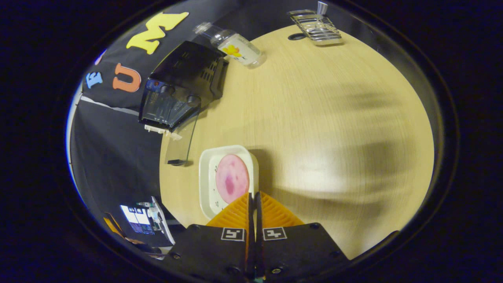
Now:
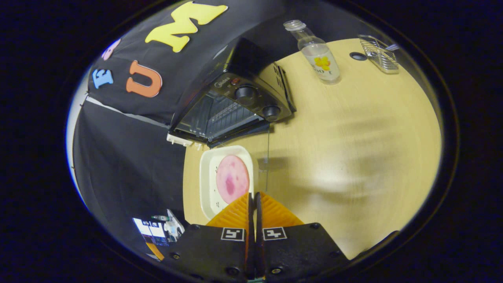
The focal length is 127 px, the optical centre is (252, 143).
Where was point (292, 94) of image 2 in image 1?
[224, 82]
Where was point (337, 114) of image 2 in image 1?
[248, 95]
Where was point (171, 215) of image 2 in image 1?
[154, 202]
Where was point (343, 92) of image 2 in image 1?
[261, 73]
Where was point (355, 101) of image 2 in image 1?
[268, 80]
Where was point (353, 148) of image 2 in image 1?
[253, 126]
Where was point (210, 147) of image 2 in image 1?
[171, 132]
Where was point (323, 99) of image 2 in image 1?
[242, 83]
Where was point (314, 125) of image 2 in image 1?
[229, 108]
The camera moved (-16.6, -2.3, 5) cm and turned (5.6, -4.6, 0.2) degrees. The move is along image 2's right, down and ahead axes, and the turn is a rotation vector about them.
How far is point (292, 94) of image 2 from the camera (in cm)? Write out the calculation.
Same point in image 1: (224, 82)
Lens distortion: too large to triangulate
Estimated depth ≈ 31.2 cm
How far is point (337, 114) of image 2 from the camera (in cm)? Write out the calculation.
Same point in image 1: (248, 95)
Lens distortion: too large to triangulate
Estimated depth ≈ 21.8 cm
